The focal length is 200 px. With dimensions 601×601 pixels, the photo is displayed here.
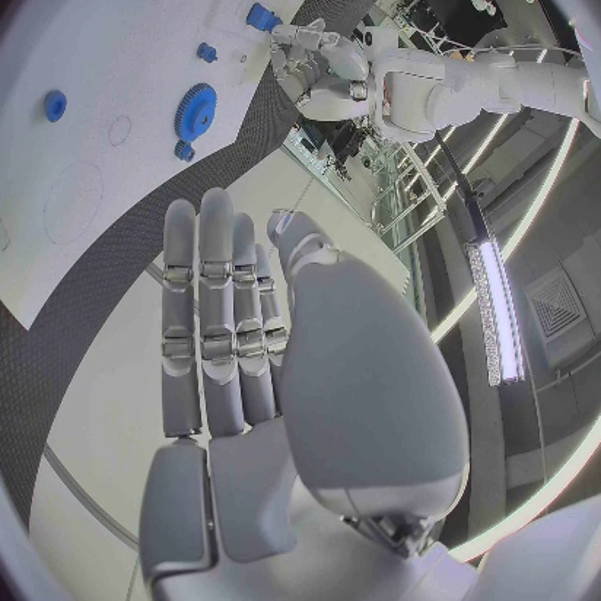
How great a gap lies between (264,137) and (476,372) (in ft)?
8.190

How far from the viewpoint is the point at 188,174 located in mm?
278

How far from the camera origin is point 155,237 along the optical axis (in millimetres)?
287

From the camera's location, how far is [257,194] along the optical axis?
1.108 meters

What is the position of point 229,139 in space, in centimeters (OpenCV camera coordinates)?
(-13.9, -24.8, 32.1)

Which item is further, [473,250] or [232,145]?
[473,250]

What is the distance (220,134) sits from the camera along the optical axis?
0.931 feet

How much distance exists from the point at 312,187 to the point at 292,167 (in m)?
0.174

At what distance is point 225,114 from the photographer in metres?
0.251

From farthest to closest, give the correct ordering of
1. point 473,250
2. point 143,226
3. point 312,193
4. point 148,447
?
point 312,193
point 148,447
point 473,250
point 143,226

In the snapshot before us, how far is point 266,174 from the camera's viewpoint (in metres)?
1.124

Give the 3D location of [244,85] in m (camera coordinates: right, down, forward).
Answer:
(-0.092, -0.270, 0.234)

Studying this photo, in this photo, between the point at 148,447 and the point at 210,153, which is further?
the point at 148,447

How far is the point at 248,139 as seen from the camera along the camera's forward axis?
404 millimetres

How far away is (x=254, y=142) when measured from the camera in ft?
1.471

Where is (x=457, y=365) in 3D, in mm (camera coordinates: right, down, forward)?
(1809, 614, 1813)

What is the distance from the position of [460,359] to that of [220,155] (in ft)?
8.630

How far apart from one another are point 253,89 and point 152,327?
0.748 metres

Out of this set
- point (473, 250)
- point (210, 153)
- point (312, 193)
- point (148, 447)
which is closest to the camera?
point (210, 153)

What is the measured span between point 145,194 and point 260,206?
97.3cm

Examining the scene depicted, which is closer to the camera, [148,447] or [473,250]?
[473,250]

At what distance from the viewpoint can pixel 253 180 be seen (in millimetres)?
1096

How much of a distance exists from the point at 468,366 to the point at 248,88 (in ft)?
8.606
